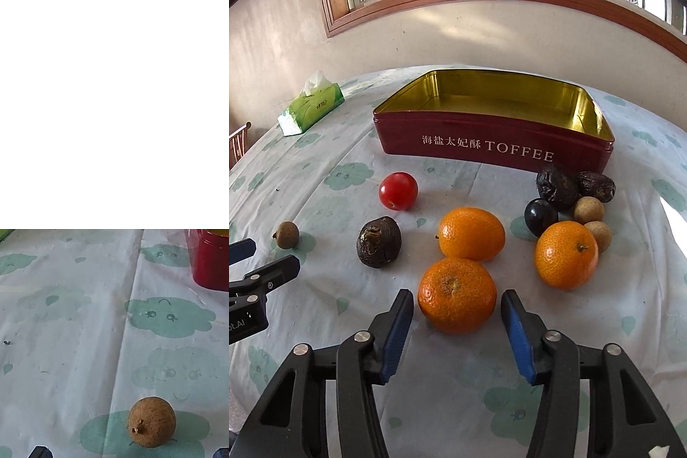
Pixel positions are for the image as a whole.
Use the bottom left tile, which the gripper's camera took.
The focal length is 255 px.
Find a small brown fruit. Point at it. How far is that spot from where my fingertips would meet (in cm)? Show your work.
Where the fingertips would meet: at (131, 448), depth ≈ 13.1 cm
Small brown fruit: at (151, 421), depth ≈ 11.8 cm
Ahead = object depth - fingertip depth = 11.8 - 13.1 = -1.3 cm
Right of the fingertips ≈ 1.0 cm
Down from the fingertips ≈ -1.6 cm
Distance = √(ahead² + right² + down²) = √((-1.3)² + 1.0² + (-1.6)²) = 2.3 cm
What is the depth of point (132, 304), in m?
0.192
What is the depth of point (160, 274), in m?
0.215
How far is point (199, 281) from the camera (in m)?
0.201
